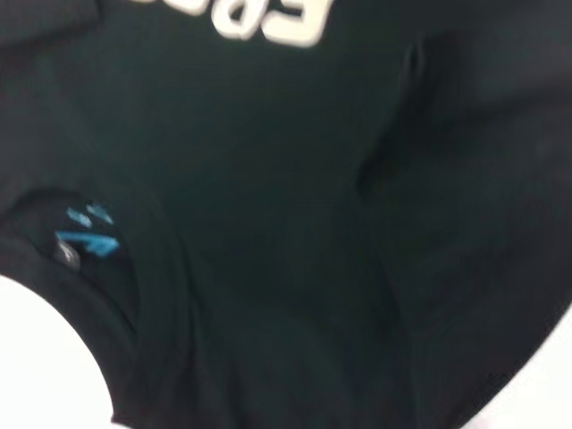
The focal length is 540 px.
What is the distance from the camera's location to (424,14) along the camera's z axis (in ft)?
0.830

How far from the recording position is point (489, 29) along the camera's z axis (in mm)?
243

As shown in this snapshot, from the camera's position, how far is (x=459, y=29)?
0.811ft

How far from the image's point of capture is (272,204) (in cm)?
26.9
